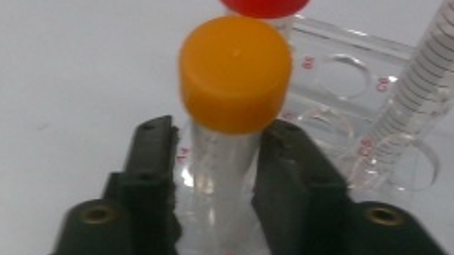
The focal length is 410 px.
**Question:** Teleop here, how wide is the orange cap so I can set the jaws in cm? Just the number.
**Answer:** 1.6

